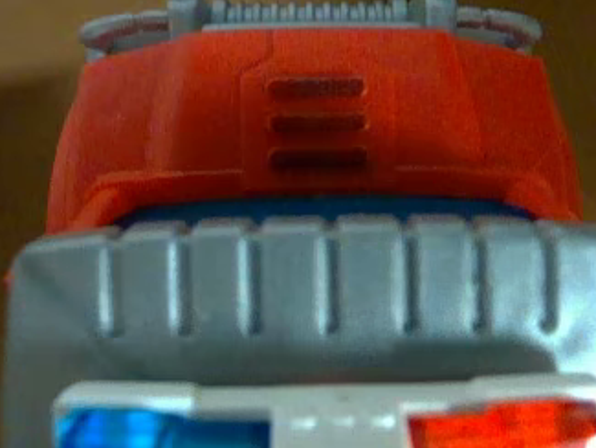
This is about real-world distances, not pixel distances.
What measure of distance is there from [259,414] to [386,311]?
14mm

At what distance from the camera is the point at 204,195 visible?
64 millimetres

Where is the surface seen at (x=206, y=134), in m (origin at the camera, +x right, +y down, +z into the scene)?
(-0.010, -0.009, 0.063)

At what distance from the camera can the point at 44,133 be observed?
18.3 centimetres

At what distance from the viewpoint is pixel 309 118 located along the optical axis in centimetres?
6.3

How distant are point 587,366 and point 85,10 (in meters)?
0.172

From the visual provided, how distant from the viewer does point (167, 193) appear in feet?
0.210

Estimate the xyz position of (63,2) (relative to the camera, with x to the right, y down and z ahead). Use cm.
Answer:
(-6.9, -6.5, 17.8)

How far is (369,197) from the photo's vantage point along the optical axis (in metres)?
0.064

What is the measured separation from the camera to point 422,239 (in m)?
0.053

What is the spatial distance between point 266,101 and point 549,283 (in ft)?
0.110

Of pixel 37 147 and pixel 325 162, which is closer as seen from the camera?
pixel 325 162

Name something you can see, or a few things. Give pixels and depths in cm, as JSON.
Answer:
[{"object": "toy vehicle", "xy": [320, 265], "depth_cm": 5.3}]

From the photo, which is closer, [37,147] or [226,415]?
[226,415]

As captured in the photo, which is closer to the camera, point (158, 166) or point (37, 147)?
point (158, 166)

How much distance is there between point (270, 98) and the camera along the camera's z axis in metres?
0.064

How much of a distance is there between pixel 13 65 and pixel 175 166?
0.468 feet

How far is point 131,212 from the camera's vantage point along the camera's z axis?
0.064m
